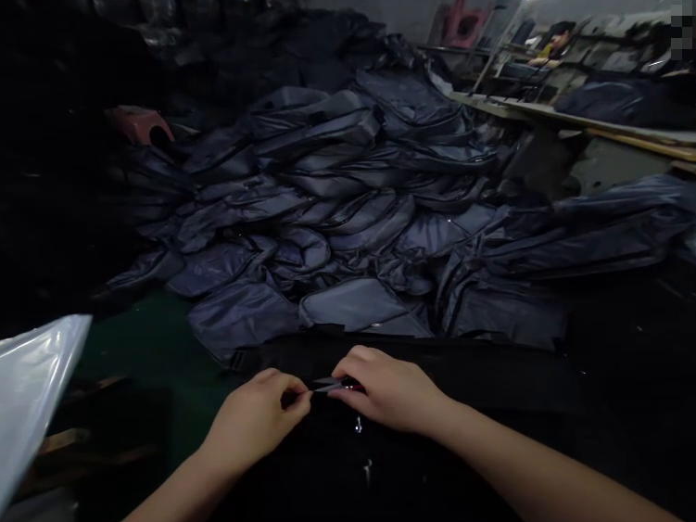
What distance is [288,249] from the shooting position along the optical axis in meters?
1.170

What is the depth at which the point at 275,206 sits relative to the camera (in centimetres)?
114.5

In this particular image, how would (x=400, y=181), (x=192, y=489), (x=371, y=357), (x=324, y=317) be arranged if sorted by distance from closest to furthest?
1. (x=192, y=489)
2. (x=371, y=357)
3. (x=324, y=317)
4. (x=400, y=181)

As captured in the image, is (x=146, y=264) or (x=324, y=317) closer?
(x=324, y=317)

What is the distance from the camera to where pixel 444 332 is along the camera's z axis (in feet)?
3.215

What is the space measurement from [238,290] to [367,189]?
0.688 metres

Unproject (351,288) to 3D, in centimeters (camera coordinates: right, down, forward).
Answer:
(1.0, 12.6, 98.3)

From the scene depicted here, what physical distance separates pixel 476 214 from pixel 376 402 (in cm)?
117.7

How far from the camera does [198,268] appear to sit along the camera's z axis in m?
1.162

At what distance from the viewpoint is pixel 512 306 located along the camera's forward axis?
3.201 ft

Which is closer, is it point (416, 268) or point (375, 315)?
point (375, 315)

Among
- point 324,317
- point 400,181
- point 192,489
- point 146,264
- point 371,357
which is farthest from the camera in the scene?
point 400,181

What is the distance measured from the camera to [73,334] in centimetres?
56.7

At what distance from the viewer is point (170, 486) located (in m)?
0.204

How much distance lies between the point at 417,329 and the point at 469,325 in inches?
8.44

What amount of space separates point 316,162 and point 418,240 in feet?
1.769

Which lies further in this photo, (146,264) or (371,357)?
(146,264)

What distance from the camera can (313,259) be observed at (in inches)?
42.26

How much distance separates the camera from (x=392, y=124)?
118.8 cm

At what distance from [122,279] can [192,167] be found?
0.684 metres

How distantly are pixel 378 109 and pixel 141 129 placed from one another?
1.411 metres

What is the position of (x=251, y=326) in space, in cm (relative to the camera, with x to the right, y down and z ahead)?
(-31.3, 28.5, 91.5)

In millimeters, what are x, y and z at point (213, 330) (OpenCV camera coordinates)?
(-421, 288, 868)
